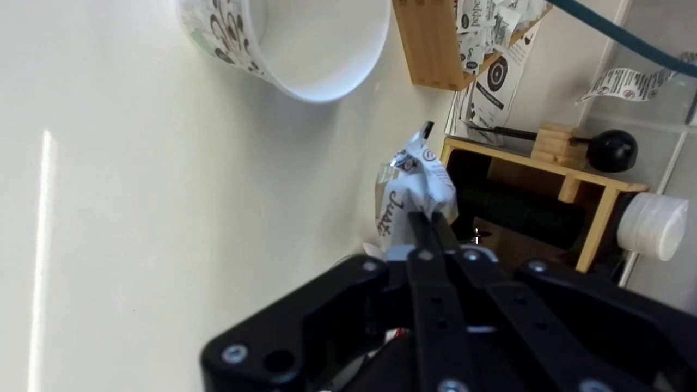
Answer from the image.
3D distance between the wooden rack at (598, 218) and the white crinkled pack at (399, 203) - 11.7 inches
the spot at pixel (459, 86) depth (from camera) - 14.7 inches
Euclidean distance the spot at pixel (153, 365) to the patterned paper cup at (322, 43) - 10.8 inches
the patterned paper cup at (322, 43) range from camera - 9.7 inches
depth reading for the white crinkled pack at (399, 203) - 6.8 inches
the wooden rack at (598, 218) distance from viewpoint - 15.0 inches
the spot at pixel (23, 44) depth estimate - 8.0 inches
